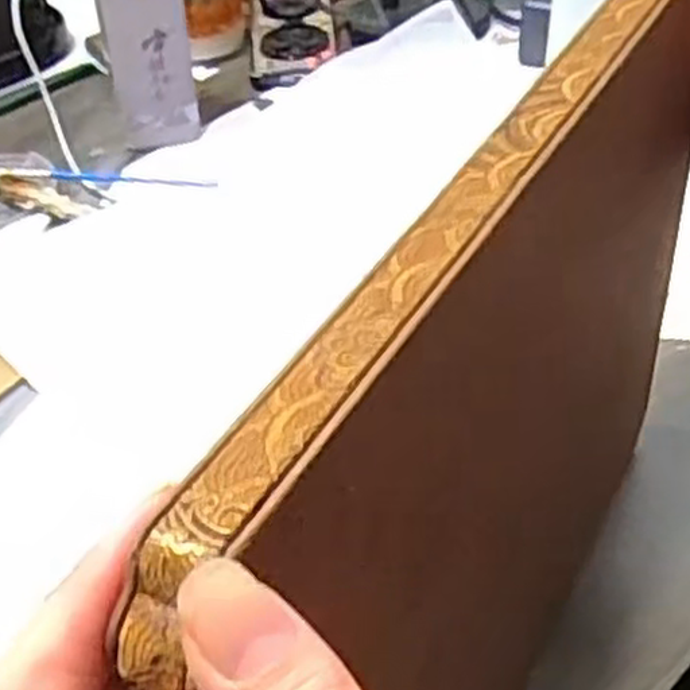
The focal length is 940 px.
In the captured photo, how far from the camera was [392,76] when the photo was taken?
0.837 m

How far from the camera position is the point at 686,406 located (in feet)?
1.678

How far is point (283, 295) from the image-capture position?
82.6 centimetres

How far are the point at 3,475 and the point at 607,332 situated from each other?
1.041 feet

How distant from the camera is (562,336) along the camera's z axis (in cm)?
43.1

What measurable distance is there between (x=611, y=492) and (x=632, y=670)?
0.316 feet

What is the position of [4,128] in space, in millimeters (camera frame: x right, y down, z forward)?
(-301, -184, 873)

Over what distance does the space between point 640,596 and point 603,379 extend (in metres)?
0.100

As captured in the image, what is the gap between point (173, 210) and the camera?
740 millimetres

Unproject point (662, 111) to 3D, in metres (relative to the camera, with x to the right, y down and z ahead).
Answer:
(0.120, -0.085, 0.384)

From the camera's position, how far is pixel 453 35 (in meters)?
0.838

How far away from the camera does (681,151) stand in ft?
1.322

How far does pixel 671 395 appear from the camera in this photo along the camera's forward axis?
0.517m

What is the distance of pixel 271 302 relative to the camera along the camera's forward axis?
81.5cm

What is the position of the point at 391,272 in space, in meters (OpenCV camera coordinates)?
(0.009, -0.013, 0.197)

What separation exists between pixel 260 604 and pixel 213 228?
0.643m
